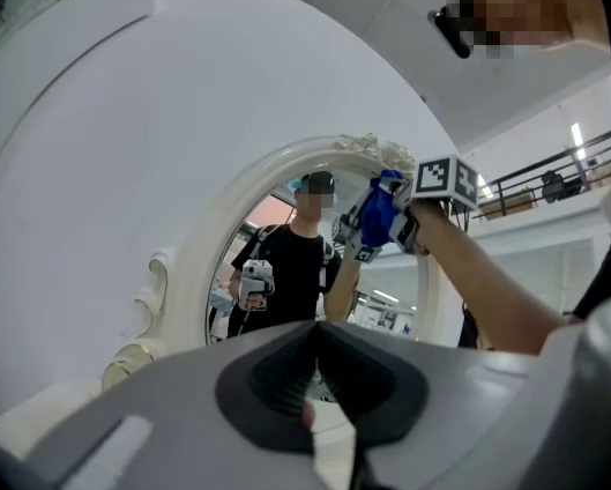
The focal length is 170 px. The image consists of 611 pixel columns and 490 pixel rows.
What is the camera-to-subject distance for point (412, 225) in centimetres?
25.0

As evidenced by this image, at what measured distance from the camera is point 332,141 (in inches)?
11.81

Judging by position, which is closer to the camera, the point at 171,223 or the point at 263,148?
the point at 171,223

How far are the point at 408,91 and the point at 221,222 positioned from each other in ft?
3.167

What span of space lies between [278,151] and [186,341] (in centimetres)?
31.9

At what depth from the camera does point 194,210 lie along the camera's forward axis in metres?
0.237

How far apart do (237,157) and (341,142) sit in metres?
0.197

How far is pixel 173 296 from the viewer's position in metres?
0.196

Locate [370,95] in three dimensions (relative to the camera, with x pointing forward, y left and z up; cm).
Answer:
(44.3, -21.4, 49.8)

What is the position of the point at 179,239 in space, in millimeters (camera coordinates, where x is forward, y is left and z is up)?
(225, 185, 6)

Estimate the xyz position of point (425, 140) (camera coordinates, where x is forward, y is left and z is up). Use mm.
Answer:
(510, -453, 391)

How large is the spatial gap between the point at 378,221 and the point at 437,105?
4425 millimetres

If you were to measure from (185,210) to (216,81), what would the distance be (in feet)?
1.103

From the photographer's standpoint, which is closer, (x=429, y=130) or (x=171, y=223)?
(x=171, y=223)

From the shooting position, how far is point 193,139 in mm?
253

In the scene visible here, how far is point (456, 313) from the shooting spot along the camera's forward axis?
43.5 cm

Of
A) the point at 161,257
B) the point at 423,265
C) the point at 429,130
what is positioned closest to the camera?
the point at 161,257

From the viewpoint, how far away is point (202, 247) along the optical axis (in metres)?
0.221

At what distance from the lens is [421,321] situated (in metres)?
0.363

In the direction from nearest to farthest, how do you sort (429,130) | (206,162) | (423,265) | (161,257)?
(161,257) → (206,162) → (423,265) → (429,130)

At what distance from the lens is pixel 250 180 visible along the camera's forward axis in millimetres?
246

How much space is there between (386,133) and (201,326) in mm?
621

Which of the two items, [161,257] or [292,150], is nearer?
[161,257]
